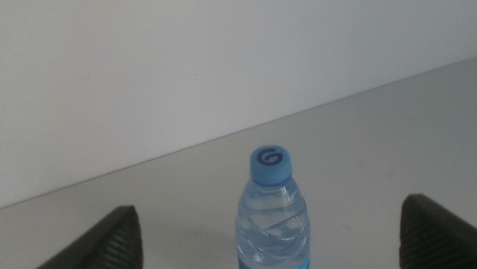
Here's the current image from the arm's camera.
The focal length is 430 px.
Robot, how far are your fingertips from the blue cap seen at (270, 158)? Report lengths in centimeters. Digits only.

20.3

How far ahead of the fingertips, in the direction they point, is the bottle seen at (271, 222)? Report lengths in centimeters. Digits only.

17.8

